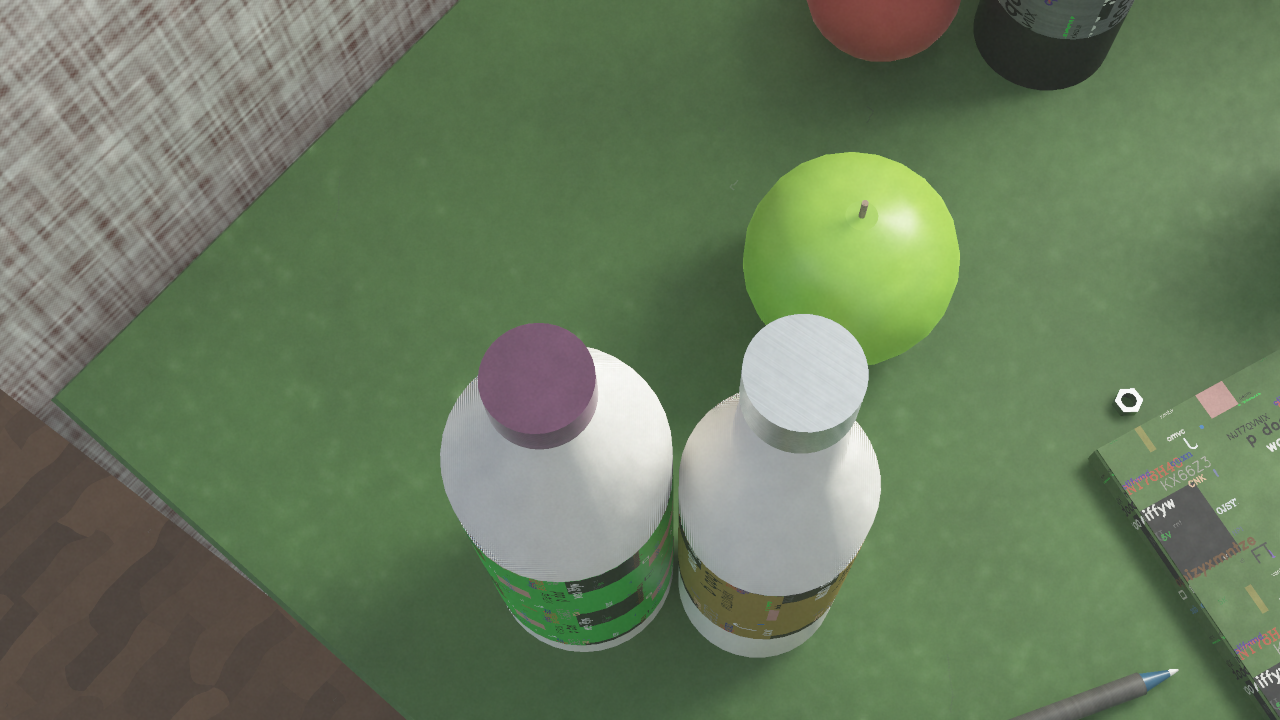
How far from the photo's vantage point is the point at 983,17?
2.061 ft

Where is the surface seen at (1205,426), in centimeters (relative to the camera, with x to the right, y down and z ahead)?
(22.0, 2.6, 56.9)

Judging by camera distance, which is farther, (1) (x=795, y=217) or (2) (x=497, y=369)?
(1) (x=795, y=217)

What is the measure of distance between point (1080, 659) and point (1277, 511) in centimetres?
9.5

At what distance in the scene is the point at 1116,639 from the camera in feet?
1.810

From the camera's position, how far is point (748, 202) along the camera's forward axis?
0.620m

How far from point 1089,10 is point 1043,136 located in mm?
65

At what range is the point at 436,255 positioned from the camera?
2.017 ft

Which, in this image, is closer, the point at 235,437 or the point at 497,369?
the point at 497,369

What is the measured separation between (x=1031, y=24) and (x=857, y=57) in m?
0.073

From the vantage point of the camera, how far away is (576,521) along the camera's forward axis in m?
0.406

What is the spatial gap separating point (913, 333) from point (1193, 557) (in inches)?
5.35

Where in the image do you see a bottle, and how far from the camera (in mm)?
(564, 487), 396 mm

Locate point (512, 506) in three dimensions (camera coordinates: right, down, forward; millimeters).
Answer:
(-35, 40, 403)

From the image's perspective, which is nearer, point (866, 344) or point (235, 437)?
point (866, 344)

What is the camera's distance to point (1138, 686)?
0.537 metres

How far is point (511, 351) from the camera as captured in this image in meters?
0.372

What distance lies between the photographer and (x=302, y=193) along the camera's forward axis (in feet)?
2.056
